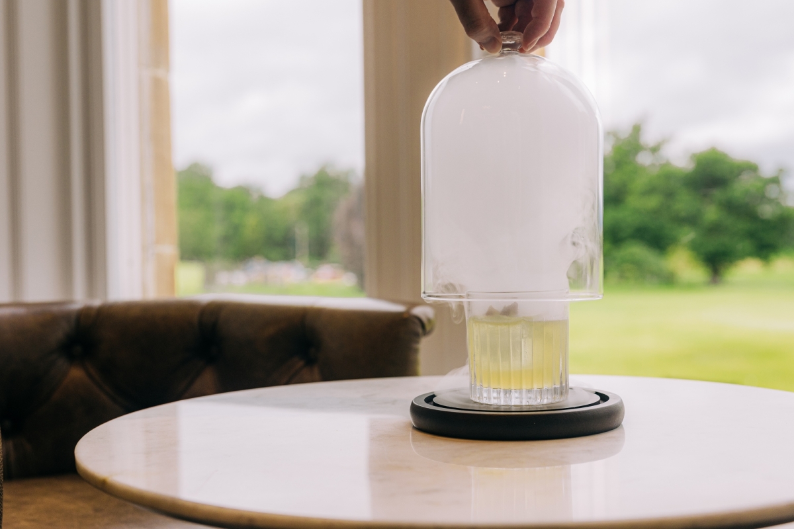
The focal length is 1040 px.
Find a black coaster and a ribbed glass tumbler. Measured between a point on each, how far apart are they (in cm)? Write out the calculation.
Black coaster: pixel (519, 418), depth ≈ 80.9 cm
Ribbed glass tumbler: pixel (517, 352), depth ≈ 86.3 cm
Gap in the image plane ≈ 4.7 cm
Depth gap = 86.3 - 80.9 = 5.4 cm
Total distance = √(gap in the image plane² + depth gap²) = √(4.7² + 5.4²) = 7.2 cm
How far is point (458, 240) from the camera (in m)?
0.907
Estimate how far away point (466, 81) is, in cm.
95.8
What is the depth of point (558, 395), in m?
0.878
